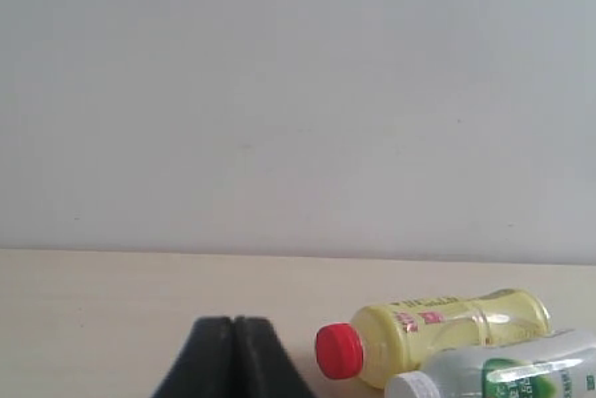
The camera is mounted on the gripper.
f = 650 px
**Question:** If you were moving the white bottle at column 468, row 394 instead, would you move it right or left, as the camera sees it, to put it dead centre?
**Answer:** left

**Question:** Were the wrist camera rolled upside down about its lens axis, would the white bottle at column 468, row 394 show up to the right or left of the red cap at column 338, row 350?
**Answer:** left

